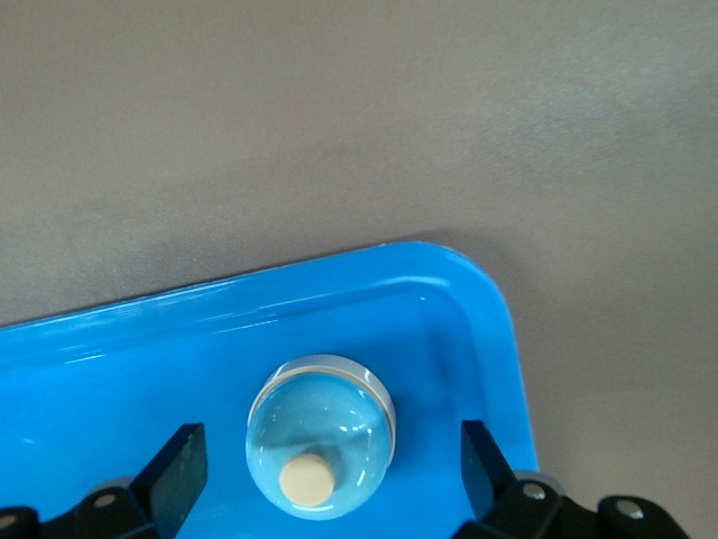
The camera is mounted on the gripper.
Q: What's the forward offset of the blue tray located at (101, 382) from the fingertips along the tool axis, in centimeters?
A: About 3.8cm.
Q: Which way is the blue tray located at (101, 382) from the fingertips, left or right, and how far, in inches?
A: Left by 4.3in.
